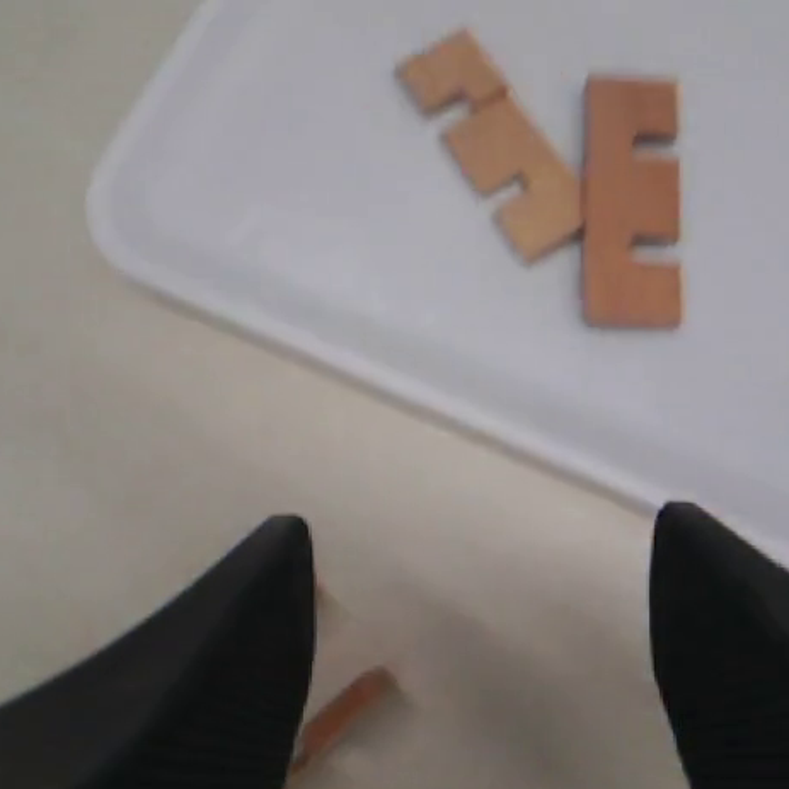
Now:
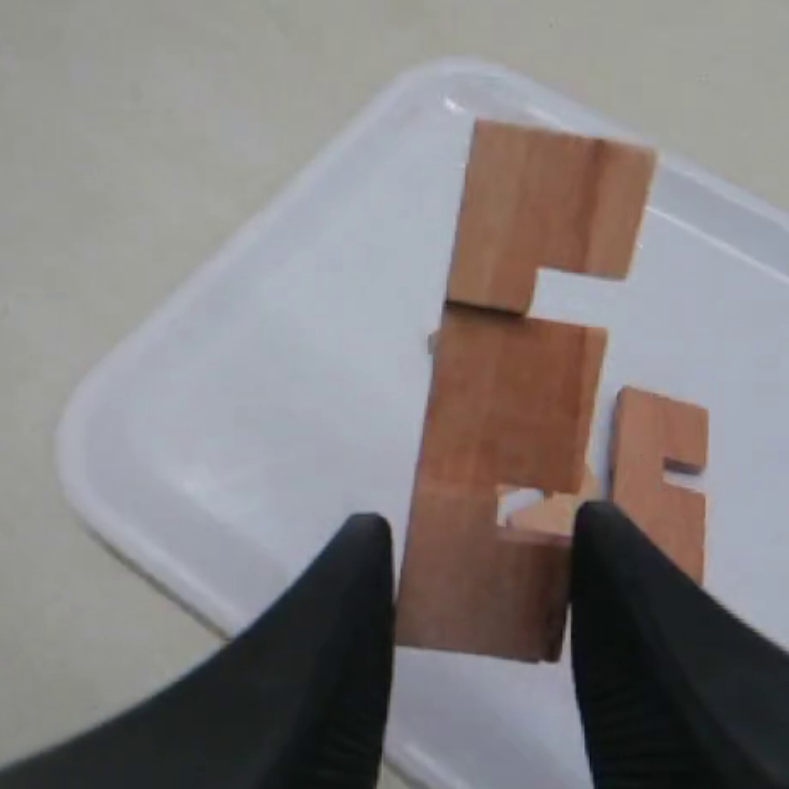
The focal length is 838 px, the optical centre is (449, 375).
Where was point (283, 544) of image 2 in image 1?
[292, 281]
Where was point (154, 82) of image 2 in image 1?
out of view
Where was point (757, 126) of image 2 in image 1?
out of view
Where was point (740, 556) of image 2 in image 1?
[717, 216]
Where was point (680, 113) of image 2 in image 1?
out of view
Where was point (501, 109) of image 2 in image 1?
out of view
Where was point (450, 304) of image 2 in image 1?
moved
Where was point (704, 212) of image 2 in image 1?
out of view
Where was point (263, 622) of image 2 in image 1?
on the gripper
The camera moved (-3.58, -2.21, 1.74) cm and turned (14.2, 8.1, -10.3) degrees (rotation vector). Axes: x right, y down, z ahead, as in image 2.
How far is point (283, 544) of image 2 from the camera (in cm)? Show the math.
Match in image 1: (292, 281)
Lens distortion: small
Corrected for the turn = (292, 281) rotated by (-14.2, -8.1, 10.3) degrees = (167, 451)
Disparity in x = 167 − 283 = -116 px
Pixels from centre = 167 − 449 = -282 px
Depth = (focal length × move right − pixels from centre × move ahead) / disparity = (838 × (-3.58) − (-282) × 1.74) / (-116) = (-3000.04 − (-490.68)) / (-116) = -2509.36 / (-116) = 21.6 cm
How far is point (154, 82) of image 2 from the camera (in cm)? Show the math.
Match in image 1: out of view, so can't triangulate
Estimated depth ≈ 29.4 cm
